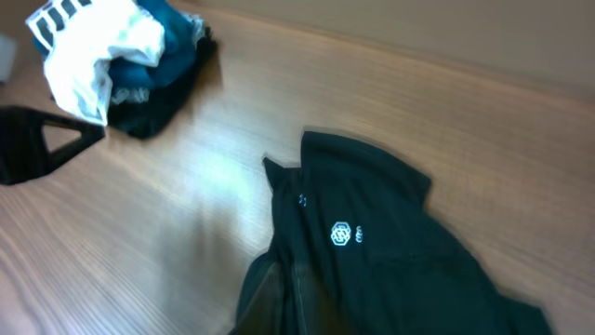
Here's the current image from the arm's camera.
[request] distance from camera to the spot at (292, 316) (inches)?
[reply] Roughly 13.7 in from the viewpoint.
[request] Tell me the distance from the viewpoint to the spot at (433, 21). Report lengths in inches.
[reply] Estimated at 16.1 in.
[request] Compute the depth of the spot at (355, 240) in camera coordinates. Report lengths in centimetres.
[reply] Looks like 37.6 cm.
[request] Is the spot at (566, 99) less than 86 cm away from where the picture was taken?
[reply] Yes.
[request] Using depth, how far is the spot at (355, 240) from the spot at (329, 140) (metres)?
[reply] Looks like 0.143 m.
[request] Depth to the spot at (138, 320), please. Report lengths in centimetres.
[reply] It's roughly 39.7 cm from the lens.
